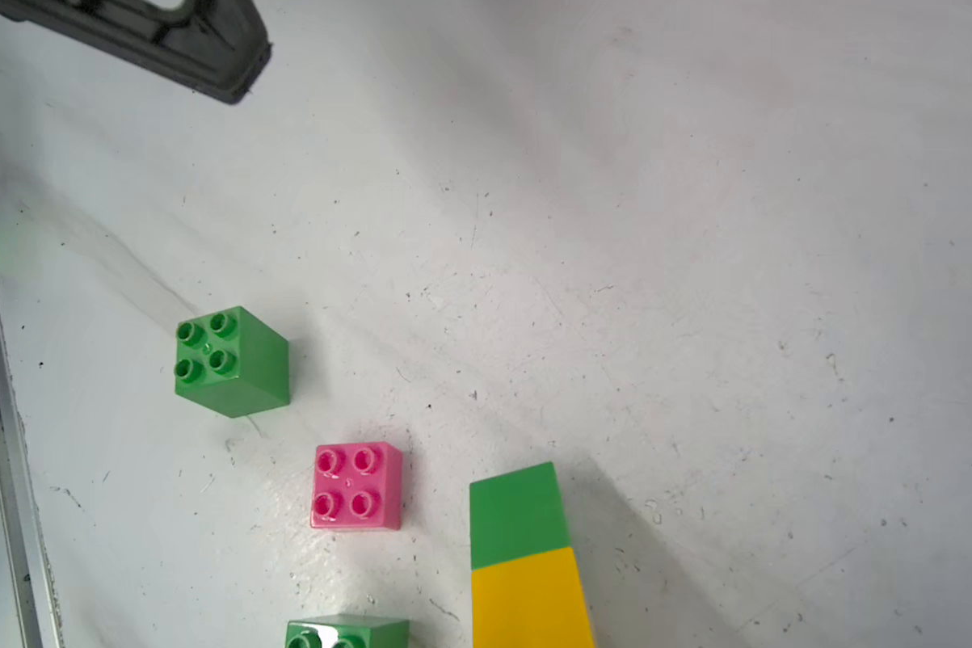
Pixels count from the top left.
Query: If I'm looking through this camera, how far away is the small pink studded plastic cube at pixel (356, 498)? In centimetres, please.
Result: 21.1
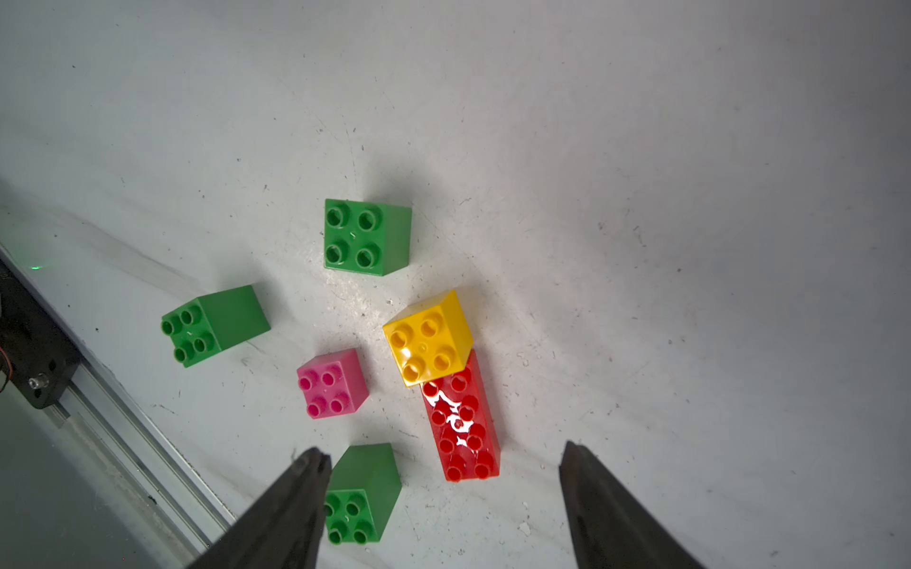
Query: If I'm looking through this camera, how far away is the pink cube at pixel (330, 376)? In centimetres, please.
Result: 19.0
